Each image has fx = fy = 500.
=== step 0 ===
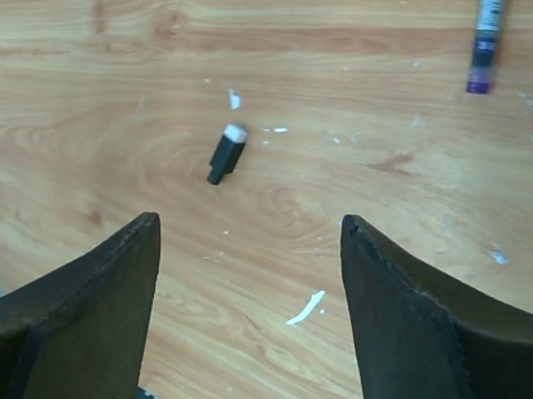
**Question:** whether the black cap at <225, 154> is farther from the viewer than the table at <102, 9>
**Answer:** No

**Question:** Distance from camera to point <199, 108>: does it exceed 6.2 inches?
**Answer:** Yes

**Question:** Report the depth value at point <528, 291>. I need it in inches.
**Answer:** 9.0

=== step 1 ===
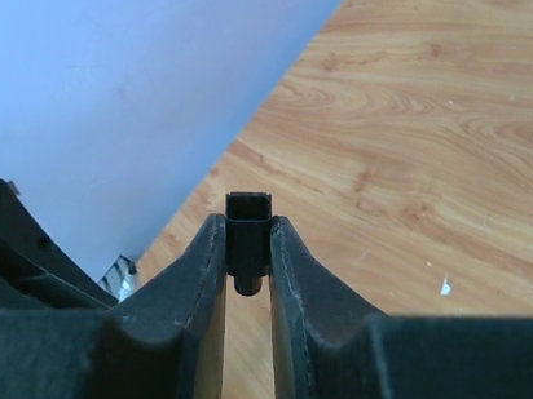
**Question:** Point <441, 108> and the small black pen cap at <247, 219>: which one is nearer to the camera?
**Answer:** small black pen cap at <247, 219>

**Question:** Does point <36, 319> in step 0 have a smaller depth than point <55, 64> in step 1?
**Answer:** Yes

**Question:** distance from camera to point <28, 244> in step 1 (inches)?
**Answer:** 9.2

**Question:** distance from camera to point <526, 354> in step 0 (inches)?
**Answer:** 2.1

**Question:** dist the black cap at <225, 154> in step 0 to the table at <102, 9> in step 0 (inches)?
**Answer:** 7.4

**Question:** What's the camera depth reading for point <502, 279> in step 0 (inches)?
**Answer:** 9.2

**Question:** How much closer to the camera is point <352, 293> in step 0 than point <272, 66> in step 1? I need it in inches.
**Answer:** 28.6

